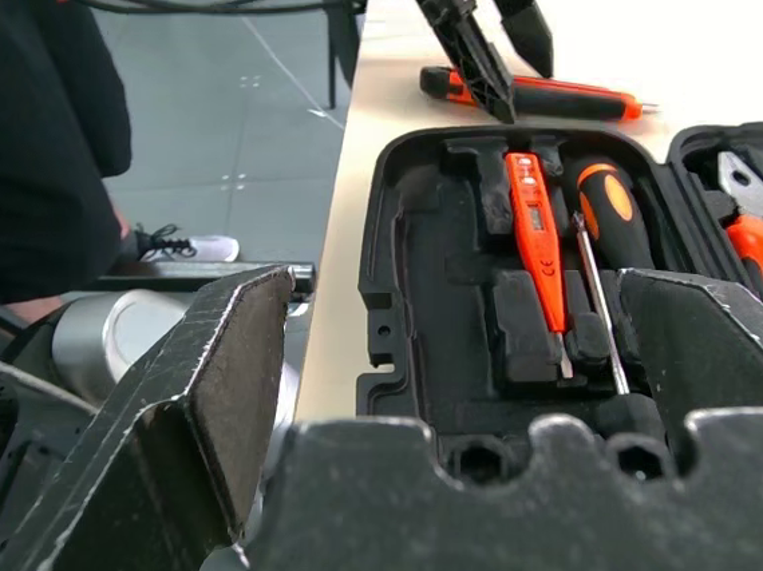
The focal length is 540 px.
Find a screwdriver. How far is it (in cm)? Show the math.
Location: (537, 236)
Edges: (526, 269), (560, 261)
Size in the image = √((560 − 526)² + (269 − 261)²) = 35 px
Actual size ≈ 1.5 cm
Distance = focal length × actual size / size in the image = 540 × 1.5 / 35 = 23.1 cm
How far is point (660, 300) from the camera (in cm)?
8.6
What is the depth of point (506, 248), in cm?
25.0
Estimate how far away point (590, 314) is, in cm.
21.2
